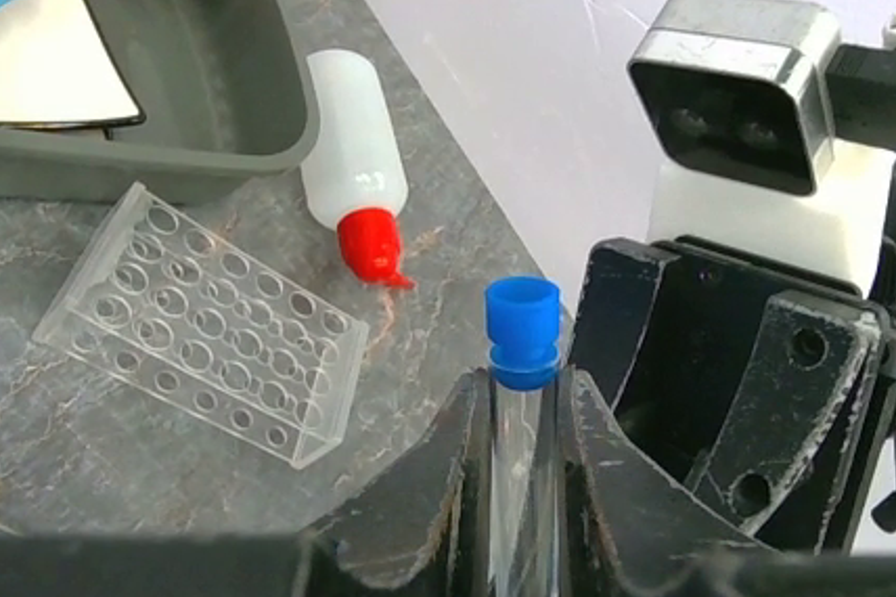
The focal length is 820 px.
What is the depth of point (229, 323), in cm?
37.2
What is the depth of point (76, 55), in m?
0.375
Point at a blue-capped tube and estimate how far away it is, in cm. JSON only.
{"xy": [522, 308], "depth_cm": 13.1}
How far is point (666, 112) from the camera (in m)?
0.189
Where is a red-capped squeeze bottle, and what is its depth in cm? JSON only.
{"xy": [354, 185], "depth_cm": 46.7}
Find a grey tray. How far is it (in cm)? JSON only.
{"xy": [206, 57], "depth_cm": 48.4}
